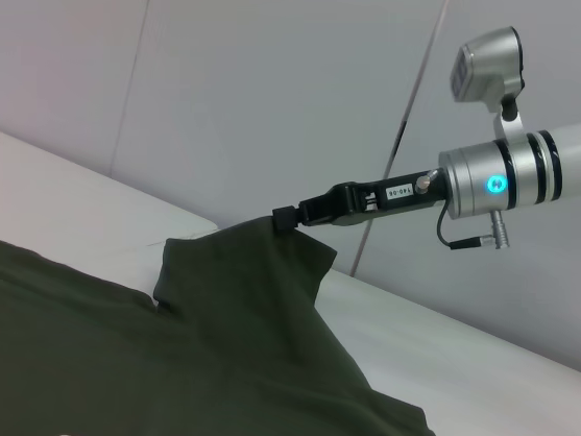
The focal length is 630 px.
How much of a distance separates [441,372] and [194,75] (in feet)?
1.668

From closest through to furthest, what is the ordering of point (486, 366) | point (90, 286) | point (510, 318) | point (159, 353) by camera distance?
point (159, 353) → point (90, 286) → point (486, 366) → point (510, 318)

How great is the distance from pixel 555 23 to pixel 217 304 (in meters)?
0.480

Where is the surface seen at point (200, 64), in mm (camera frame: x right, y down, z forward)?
(-119, -204, 853)

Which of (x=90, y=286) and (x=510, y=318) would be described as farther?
(x=510, y=318)

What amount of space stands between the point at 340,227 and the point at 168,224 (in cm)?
21.6

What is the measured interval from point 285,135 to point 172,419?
1.645ft

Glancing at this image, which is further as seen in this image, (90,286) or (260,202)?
(260,202)

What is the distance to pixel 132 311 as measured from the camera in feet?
1.616

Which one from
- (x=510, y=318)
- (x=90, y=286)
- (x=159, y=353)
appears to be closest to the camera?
(x=159, y=353)

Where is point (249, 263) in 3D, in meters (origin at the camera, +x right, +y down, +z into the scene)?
(-0.035, 0.039, 0.542)

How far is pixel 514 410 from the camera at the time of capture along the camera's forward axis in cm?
54.8

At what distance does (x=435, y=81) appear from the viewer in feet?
2.463

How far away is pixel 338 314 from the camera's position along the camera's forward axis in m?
0.650

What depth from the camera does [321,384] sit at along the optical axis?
470 mm

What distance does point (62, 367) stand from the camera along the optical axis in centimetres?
40.4

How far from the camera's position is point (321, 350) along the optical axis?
501 mm

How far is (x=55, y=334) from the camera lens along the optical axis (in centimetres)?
44.1

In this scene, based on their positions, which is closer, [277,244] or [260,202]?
[277,244]

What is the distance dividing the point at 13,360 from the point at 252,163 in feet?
1.612

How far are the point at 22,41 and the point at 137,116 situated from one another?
0.710 ft

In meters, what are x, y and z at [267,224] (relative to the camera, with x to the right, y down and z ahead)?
(-0.020, 0.006, 0.554)

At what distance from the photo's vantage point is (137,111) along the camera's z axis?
0.896 m
